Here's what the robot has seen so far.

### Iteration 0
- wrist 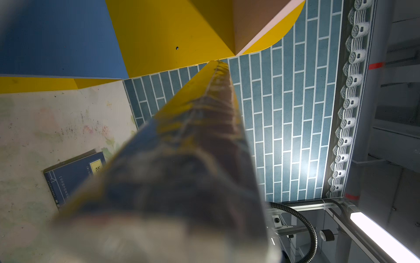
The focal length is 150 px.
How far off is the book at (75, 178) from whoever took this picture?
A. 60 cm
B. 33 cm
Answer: B
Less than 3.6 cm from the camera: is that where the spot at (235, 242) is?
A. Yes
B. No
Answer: B

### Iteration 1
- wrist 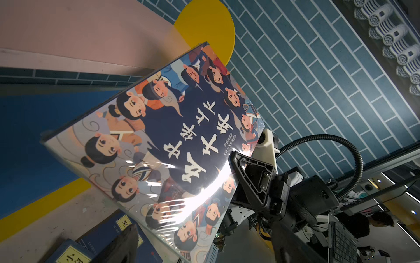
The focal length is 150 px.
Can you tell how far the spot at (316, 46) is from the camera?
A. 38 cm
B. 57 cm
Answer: B
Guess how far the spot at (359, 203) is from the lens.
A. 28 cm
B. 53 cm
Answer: B
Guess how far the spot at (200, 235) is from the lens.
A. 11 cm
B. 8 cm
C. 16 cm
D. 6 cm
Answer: C
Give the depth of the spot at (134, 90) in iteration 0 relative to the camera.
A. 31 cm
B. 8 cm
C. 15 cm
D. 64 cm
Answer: D
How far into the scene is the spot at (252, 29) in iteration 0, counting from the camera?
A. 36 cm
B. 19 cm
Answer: B
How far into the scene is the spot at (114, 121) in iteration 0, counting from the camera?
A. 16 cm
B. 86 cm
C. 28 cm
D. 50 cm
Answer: D
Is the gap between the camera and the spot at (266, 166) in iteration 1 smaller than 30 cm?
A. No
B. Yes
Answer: B
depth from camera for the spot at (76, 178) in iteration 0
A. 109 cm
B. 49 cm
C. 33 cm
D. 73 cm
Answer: C
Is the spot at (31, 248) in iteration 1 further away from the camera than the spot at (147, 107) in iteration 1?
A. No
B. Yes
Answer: B
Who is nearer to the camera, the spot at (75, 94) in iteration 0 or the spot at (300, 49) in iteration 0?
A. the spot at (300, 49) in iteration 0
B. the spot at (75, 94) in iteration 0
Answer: B
